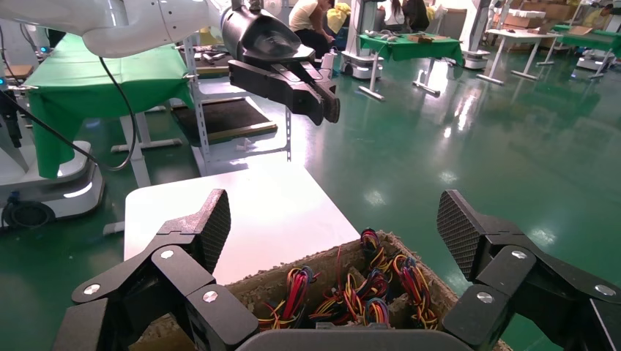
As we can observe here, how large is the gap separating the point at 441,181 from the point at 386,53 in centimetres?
169.0

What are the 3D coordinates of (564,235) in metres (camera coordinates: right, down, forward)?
(1.446, 0.323, 1.818)

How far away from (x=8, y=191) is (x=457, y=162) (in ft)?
9.037

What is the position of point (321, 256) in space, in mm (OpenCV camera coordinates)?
(13, 106, 437)

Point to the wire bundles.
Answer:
(367, 284)

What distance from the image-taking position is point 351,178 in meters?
2.254

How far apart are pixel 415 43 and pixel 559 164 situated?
1737 millimetres

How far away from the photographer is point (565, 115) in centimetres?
328.5

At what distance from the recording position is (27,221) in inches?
63.01

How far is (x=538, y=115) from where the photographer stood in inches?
128.70

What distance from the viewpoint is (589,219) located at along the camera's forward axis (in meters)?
1.940

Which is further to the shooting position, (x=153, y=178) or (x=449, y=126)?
(x=449, y=126)

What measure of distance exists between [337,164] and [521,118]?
84.24 inches

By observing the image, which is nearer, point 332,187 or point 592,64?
point 332,187

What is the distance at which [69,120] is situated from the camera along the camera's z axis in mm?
1287

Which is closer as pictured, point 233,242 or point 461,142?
point 233,242

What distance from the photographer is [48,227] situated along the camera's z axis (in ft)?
5.459

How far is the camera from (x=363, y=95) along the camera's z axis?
3.696 meters
